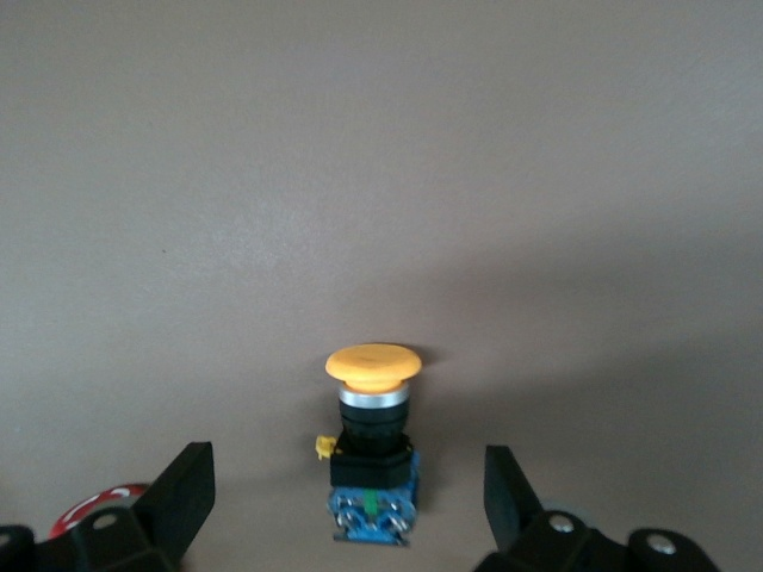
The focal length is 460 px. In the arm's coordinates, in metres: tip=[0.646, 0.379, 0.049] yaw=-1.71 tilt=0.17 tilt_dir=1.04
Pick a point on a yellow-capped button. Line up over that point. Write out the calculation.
Yellow-capped button: at (372, 368)
Going straight down, the gripper lands at: (366, 431)
Gap right in the image ~ 0.003 m
Gap up in the image ~ 0.026 m
Image right, in the arm's axes = (cos(yaw), sin(yaw)) = (cos(-1.71), sin(-1.71)) = (-0.139, -0.990)
Image up, in the arm's axes = (-sin(yaw), cos(yaw)) = (0.990, -0.139)
Move = gap right * image right + gap up * image up = 0.003 * (-0.139, -0.990) + 0.026 * (0.990, -0.139) = (0.025, -0.007) m
New position = tip + move = (0.646, 0.379) + (0.025, -0.007) = (0.671, 0.372) m
Distance to move = sqrt(0.025**2 + (-0.007)**2) = 0.026 m
Lined up already (within 0.02 m)? 0.026 >= 0.02, so no
